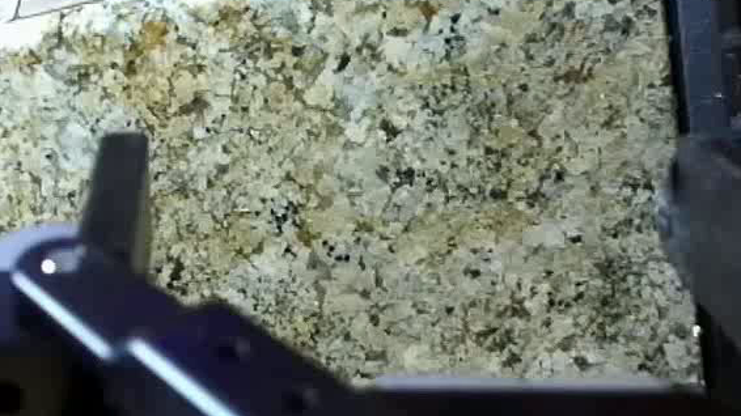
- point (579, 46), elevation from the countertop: 0.0 cm.
